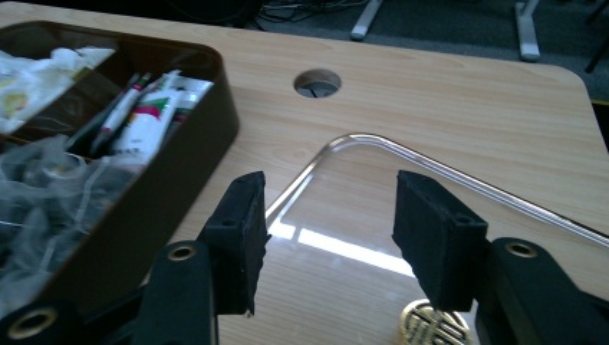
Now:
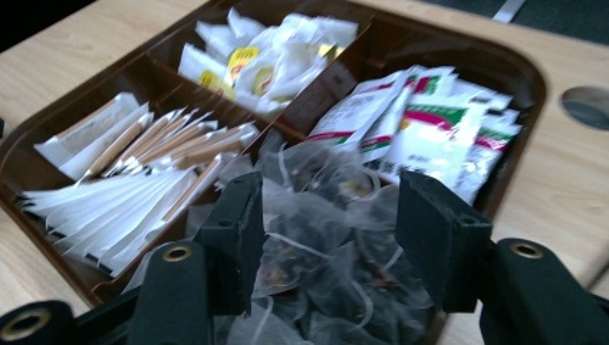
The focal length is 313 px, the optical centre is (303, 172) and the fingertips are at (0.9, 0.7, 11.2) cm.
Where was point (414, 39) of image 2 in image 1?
[168, 53]
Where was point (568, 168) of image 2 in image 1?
[289, 129]
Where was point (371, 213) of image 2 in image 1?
[68, 186]
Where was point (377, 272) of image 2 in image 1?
[66, 227]
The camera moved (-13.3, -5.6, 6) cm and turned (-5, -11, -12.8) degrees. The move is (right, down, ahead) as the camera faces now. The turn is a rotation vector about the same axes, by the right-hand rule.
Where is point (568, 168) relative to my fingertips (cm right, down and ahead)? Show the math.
Same point in image 1: (289, 129)
Lens distortion: small
With the camera's turn undone = (289, 129) rotated by (5, 11, 12.8) degrees = (363, 105)
Parallax in x = 363 − 568 = -205 px
Pixels from centre = 363 − 303 = 60 px
Depth = (focal length × move right − pixels from centre × move ahead) / parallax = (313 × (-13.3) − 60 × 6) / (-205) = (-4162.9 − 360) / (-205) = -4522.9 / (-205) = 22.1 cm
Right of the camera ≈ 18.9 cm
Down from the camera ≈ -0.2 cm
Offset = (right, down, depth) − fingertips = (18.9, -0.2, 22.1) − (0.9, 0.7, 11.2) = (18.0, -0.9, 10.9) cm
Would closing now pinch that exact spot? no
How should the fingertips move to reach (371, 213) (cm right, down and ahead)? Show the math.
Same point in image 1: (68, 186)
Lens distortion: small
With the camera's turn undone = (68, 186) rotated by (5, 11, 12.8) degrees = (155, 118)
Parallax in x = 155 − 371 = -216 px
Pixels from centre = 155 − 303 = -148 px
Depth = (focal length × move right − pixels from centre × move ahead) / parallax = (313 × (-13.3) − (-148) × 6) / (-216) = (-4162.9 − (-888)) / (-216) = -3274.9 / (-216) = 15.2 cm
Right of the camera = (x − centre x) × depth / focal length = (371 − 303) × 15.2 / 313 = 3.3 cm
Down from the camera = (y − centre y) × depth / focal length = (213 − 172) × 15.2 / 313 = 2.0 cm
Offset = (right, down, depth) − fingertips = (3.3, 2.0, 15.2) − (0.9, 0.7, 11.2) = (2.4, 1.3, 4.0) cm
Would closing now pinch that exact spot? no
